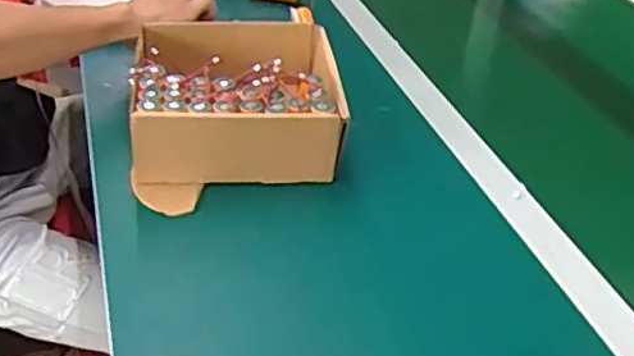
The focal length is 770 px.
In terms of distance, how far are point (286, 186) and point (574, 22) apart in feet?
3.901

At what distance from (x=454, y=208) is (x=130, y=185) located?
289mm

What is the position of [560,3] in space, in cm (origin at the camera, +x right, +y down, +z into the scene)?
(50.2, -36.1, 162.9)

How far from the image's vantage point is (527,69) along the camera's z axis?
5.951 ft

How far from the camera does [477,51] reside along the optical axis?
69.56 inches

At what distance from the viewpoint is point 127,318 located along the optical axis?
0.605 m

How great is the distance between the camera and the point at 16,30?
26.67 inches

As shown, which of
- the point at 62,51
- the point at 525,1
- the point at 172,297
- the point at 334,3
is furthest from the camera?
the point at 525,1

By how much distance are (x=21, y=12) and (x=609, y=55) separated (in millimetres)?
1450

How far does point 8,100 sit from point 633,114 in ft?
5.071

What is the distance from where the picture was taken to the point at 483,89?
1875mm

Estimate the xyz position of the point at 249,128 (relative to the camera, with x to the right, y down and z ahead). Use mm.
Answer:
(-59, -43, 673)

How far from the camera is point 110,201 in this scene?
2.213 feet

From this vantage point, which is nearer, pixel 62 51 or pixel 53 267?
pixel 62 51

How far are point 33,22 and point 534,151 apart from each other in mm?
1636

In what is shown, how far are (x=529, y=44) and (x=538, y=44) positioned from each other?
0.021 m

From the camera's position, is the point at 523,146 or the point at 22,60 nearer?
the point at 22,60

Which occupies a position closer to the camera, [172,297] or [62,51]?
[172,297]

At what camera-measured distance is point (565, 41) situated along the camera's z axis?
5.716ft

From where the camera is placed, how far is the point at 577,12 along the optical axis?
1.663 metres

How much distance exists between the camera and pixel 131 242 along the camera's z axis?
0.641 meters

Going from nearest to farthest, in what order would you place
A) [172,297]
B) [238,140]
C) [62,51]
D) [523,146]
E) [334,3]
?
[172,297] < [238,140] < [62,51] < [334,3] < [523,146]

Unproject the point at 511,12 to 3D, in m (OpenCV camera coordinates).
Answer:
(0.402, -0.342, 1.623)
